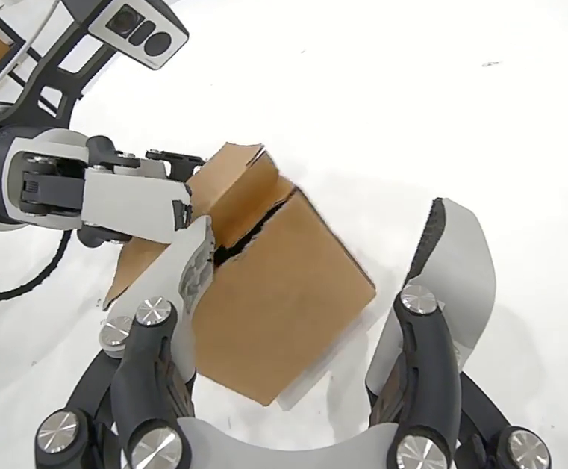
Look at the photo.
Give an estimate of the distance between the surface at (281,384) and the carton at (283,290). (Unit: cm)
The distance is about 5.5 cm.
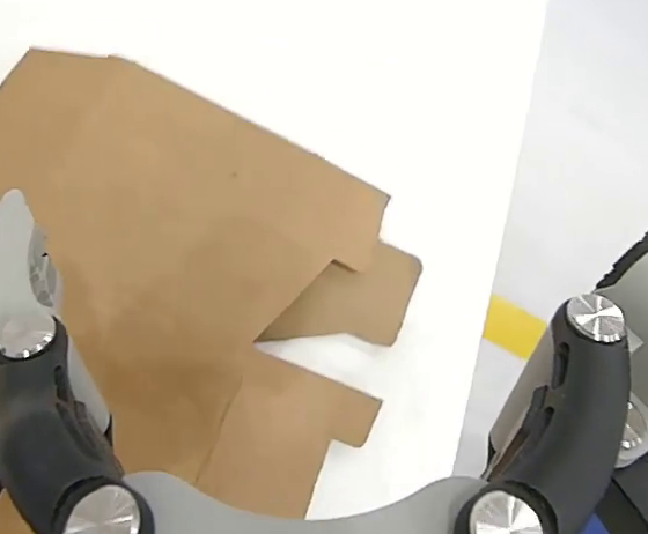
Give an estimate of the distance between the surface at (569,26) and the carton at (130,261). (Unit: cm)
The distance is about 161.8 cm.
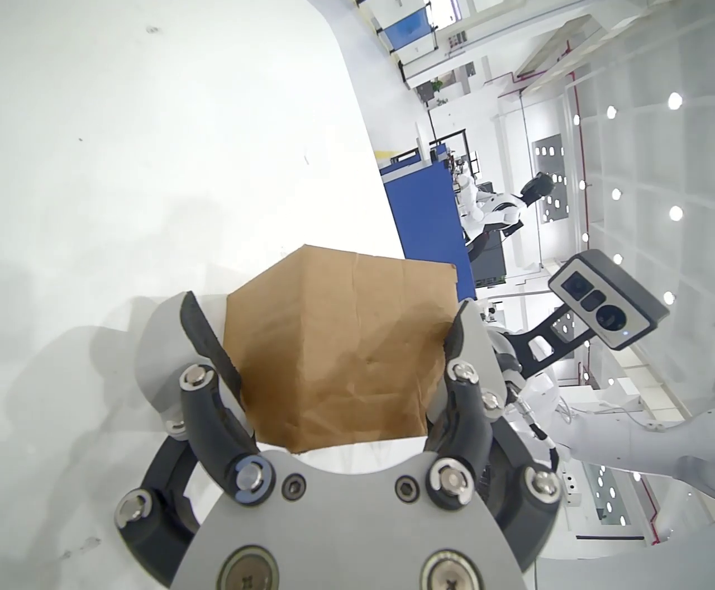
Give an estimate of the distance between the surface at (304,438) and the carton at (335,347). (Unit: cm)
The distance is about 3.6 cm.
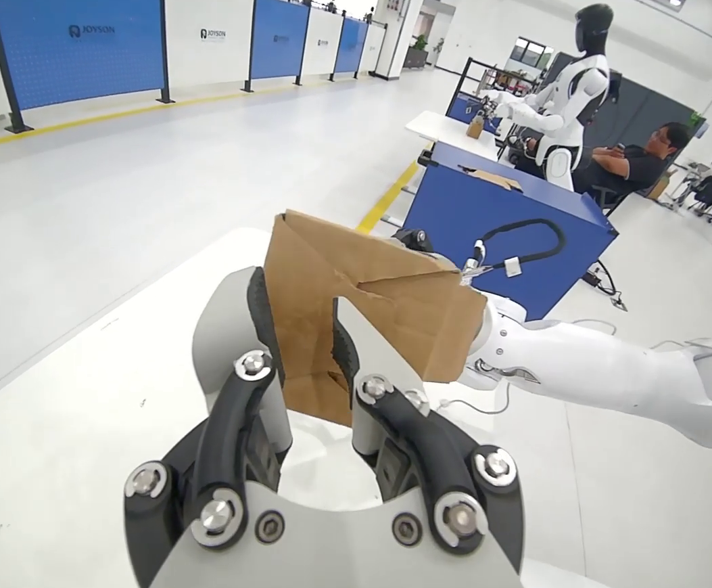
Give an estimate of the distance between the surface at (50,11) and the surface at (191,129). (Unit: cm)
The distance is about 115.8 cm.
